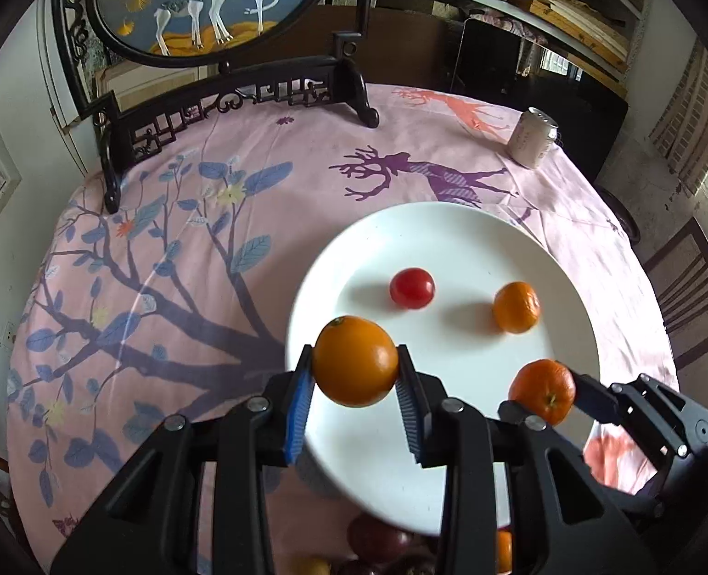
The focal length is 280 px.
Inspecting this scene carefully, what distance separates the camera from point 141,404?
0.155 m

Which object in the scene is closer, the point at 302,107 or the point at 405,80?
the point at 302,107

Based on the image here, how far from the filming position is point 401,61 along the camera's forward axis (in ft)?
2.506

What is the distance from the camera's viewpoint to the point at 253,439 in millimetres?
65

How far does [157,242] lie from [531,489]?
314 mm

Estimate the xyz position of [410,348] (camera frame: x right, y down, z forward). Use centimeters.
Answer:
(4.0, 4.4, 19.4)

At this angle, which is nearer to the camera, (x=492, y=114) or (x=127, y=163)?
(x=127, y=163)

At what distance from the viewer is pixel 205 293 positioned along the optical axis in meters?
0.207

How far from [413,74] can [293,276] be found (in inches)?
39.77

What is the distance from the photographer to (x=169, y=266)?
0.710ft

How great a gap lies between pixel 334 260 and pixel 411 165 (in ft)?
0.607

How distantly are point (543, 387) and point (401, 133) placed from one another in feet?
1.181

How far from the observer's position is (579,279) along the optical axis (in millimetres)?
249

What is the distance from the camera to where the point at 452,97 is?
46.1 centimetres

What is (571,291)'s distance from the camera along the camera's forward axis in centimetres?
20.4

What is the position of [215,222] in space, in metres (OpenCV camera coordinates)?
(-0.133, -0.061, 0.242)

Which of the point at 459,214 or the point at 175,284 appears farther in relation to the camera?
the point at 459,214
